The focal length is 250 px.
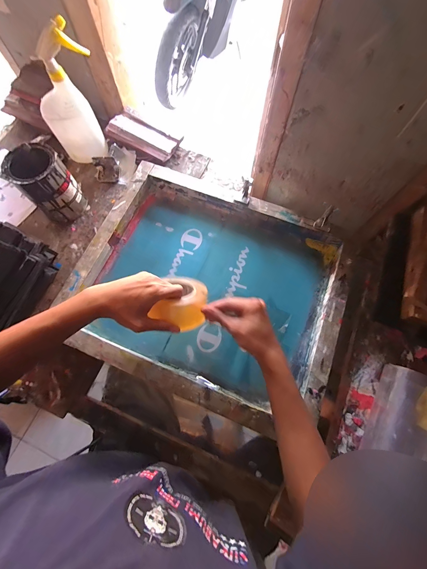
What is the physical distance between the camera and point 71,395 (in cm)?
50.7

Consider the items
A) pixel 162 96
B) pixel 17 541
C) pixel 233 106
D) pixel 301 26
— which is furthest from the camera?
pixel 233 106

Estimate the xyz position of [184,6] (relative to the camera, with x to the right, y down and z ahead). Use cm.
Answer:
(-14.0, -131.8, 117.4)

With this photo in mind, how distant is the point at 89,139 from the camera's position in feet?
2.076

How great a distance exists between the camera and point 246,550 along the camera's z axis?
0.933ft

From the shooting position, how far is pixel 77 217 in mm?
635

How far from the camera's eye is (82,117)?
0.585 metres

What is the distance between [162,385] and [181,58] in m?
1.709

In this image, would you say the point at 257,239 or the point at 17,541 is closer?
the point at 17,541

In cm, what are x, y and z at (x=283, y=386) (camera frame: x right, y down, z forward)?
(10.4, 15.0, 36.7)

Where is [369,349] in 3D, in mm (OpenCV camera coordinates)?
(331, 138, 525)

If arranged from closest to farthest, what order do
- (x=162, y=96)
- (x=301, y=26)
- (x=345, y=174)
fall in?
(x=301, y=26)
(x=345, y=174)
(x=162, y=96)

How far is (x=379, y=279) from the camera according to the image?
585 mm

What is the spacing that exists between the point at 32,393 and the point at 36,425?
29.23 inches

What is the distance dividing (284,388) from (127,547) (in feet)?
0.811

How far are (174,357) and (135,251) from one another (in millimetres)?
268

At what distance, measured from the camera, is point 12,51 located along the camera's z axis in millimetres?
644

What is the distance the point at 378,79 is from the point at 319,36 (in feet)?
0.389

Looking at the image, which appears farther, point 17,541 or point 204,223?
point 204,223

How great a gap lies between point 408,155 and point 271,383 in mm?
519

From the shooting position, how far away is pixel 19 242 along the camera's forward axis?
490mm

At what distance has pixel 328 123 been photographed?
507mm
